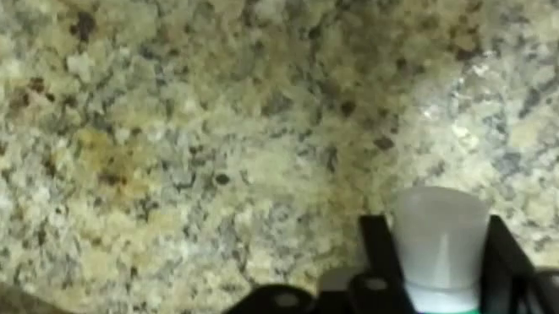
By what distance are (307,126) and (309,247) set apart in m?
0.051

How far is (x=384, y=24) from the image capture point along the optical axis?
21.0cm

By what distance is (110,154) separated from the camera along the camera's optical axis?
237 millimetres

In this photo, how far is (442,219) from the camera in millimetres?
147

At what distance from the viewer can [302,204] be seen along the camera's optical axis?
0.239m

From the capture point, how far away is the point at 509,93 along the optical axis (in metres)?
0.216

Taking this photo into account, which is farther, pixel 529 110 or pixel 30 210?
pixel 30 210

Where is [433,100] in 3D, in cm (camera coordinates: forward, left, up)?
(21.9, -5.5, 2.0)

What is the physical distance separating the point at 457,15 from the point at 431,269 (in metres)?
0.099

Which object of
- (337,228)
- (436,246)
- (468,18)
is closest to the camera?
(436,246)

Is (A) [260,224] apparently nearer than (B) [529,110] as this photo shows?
No

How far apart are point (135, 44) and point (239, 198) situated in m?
0.068

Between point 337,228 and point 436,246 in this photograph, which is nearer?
point 436,246

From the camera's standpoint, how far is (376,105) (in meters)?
0.221

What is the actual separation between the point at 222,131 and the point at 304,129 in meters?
0.030

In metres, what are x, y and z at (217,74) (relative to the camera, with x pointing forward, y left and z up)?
(0.222, 0.021, 0.029)

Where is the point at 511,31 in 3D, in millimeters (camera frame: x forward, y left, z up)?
(207, -79, 43)

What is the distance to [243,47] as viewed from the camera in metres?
0.217

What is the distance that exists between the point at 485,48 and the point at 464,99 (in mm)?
19

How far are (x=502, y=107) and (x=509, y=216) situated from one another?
4.5 cm

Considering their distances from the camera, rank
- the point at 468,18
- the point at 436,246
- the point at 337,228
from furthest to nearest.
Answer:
the point at 337,228, the point at 468,18, the point at 436,246

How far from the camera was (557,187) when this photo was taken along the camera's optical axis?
0.747 feet

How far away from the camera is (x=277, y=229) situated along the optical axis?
0.799ft
